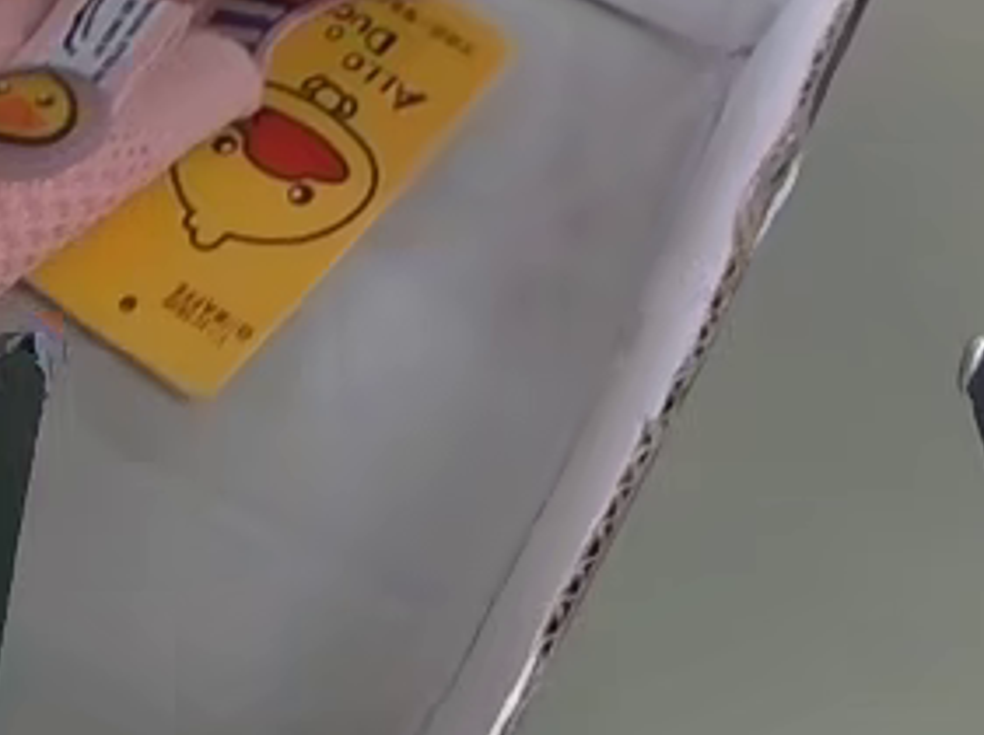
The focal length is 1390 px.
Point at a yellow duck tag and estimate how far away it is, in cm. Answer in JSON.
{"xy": [194, 274], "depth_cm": 20.5}
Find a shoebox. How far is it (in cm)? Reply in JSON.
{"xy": [302, 582], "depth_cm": 19.5}
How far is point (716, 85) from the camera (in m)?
0.232
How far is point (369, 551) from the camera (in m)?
0.198
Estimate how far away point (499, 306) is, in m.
0.215
